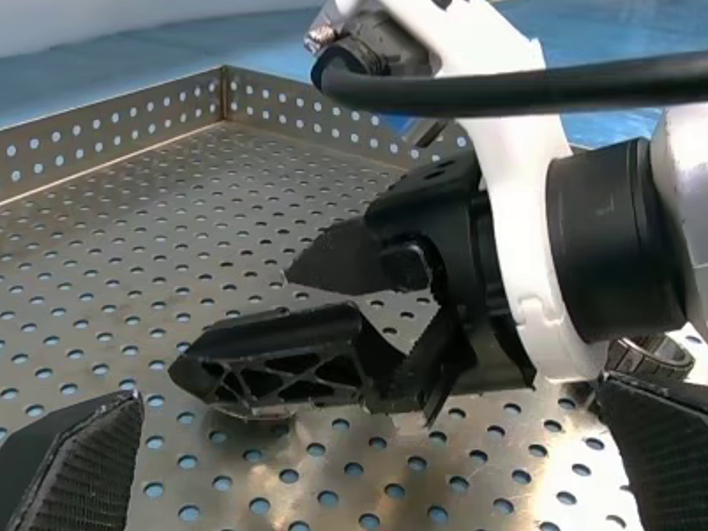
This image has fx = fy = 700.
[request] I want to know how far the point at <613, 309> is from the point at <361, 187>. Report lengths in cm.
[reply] approximately 27.0 centimetres
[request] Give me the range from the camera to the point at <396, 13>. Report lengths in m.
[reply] approximately 0.157 metres
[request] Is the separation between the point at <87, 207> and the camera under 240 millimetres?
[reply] nope
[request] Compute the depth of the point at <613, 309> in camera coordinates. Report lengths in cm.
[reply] approximately 15.6 centimetres
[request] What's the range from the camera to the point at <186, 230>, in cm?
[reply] approximately 35.5 centimetres
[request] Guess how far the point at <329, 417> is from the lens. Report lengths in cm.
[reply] approximately 23.7 centimetres
